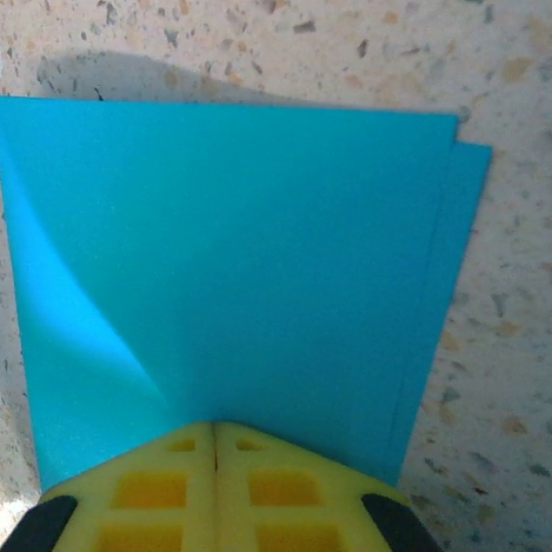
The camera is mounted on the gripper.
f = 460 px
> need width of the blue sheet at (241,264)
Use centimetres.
About 5.7 centimetres across.
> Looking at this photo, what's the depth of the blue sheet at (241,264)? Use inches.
The depth is 3.1 inches.
